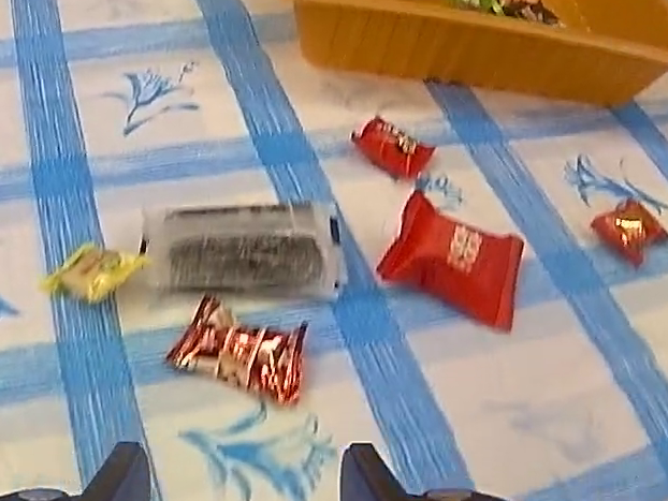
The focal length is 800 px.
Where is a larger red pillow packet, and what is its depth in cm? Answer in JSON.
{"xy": [451, 255], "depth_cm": 34.3}
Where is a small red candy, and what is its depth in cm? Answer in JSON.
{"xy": [391, 146], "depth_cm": 40.3}
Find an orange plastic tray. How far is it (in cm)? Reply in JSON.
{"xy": [495, 58], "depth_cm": 44.3}
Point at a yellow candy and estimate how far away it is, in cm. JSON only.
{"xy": [96, 271], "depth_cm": 33.0}
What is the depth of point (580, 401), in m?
0.328
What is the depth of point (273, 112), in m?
0.436
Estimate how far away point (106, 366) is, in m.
0.320
